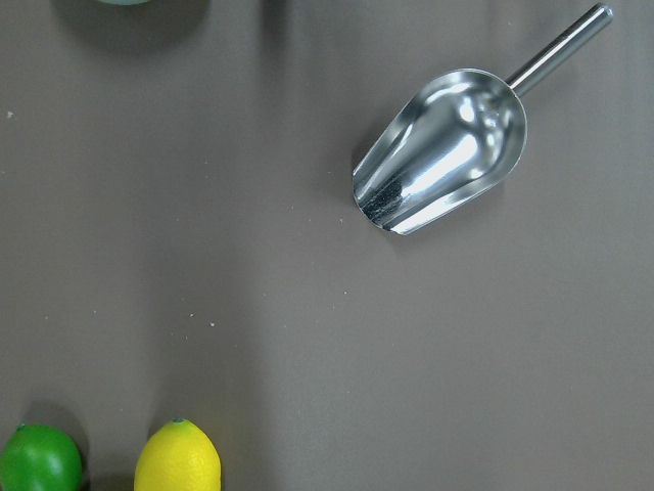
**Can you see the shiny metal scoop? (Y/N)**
Y

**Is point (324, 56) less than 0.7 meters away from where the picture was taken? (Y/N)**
Y

